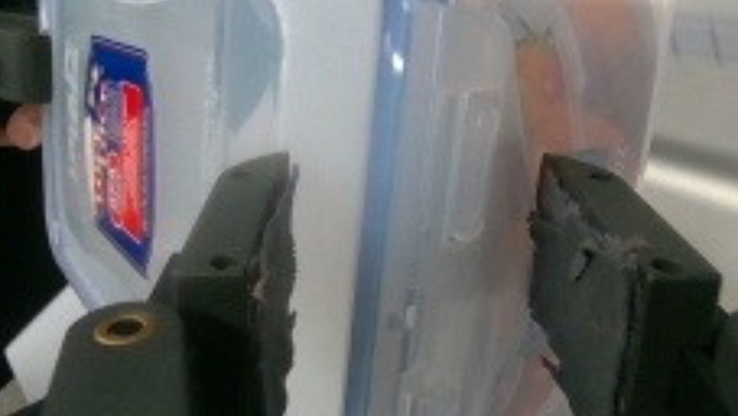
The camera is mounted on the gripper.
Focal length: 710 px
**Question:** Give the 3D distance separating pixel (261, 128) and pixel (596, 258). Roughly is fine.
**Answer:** about 6 cm

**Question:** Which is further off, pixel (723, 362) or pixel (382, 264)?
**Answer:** pixel (382, 264)

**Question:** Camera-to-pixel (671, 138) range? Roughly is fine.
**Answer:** about 38 cm

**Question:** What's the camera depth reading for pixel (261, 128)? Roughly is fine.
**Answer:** about 12 cm

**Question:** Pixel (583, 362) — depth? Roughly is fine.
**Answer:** about 9 cm

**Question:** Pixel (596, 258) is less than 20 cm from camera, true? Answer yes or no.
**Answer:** yes

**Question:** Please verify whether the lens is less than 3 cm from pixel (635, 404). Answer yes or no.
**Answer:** no

